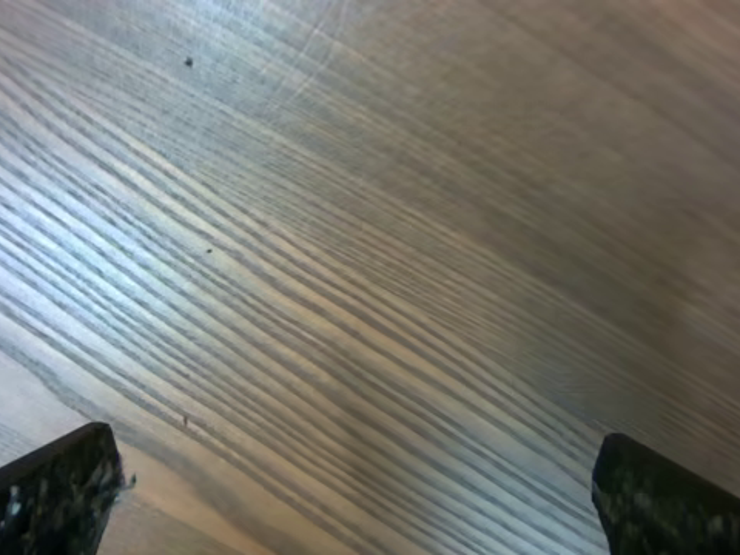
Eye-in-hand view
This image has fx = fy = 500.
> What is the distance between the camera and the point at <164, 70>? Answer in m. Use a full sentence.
The point at <164, 70> appears at a camera distance of 0.170 m.
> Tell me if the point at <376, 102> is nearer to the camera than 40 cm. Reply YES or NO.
YES
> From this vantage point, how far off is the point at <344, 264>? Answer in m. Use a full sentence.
The depth of the point at <344, 264> is 0.188 m.
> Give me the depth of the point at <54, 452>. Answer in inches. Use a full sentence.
The point at <54, 452> is at a depth of 3.0 in.
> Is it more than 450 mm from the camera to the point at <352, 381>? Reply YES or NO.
NO
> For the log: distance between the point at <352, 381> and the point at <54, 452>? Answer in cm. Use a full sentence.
As the crow flies, the point at <352, 381> to the point at <54, 452> is 13.5 cm.
